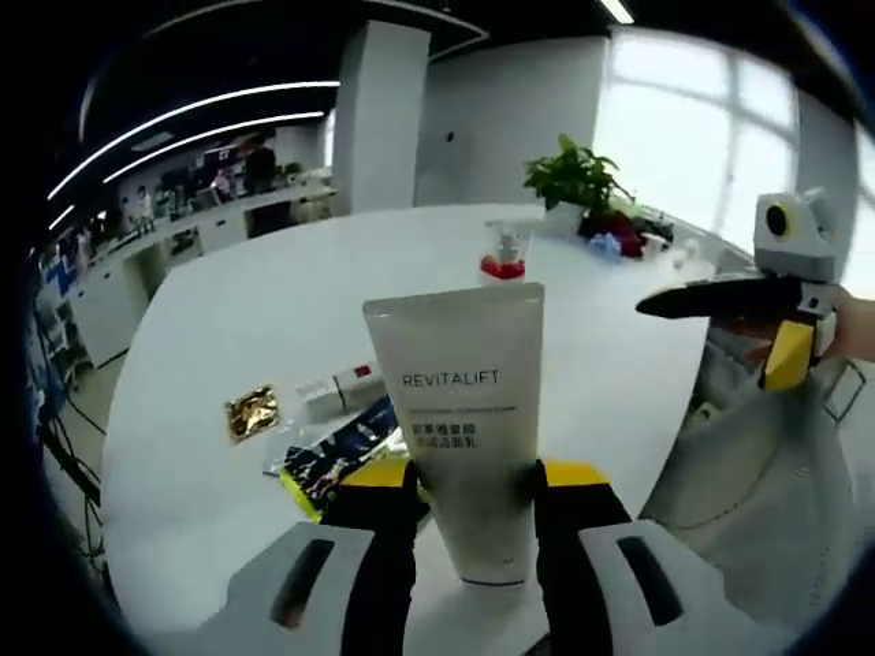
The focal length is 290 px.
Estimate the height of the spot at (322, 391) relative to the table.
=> 1.0 inches
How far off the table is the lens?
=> 8.7 inches
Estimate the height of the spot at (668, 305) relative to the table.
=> 5.8 inches
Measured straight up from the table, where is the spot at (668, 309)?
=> 5.7 inches
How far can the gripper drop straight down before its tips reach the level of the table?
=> 4.3 inches
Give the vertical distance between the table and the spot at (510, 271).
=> 4.9 inches
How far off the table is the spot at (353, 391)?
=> 0.8 inches
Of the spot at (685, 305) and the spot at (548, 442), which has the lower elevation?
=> The spot at (548, 442)
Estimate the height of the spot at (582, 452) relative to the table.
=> 0.0 inches
